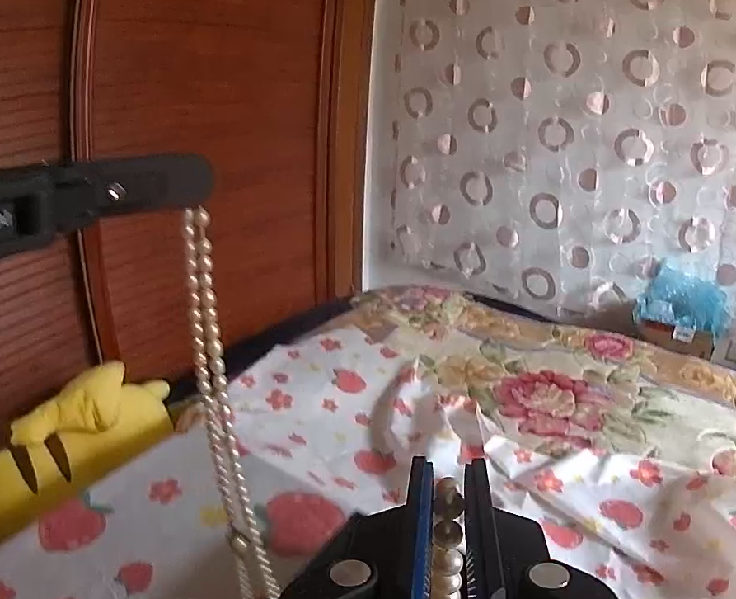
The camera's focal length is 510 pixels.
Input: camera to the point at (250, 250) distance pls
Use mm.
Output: 1234 mm
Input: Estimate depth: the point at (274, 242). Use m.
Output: 1.299 m
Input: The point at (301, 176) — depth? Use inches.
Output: 52.2 in
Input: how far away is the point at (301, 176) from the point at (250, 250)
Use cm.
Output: 25.0 cm
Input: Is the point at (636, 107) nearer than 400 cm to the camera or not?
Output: yes
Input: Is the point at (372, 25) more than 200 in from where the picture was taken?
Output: no
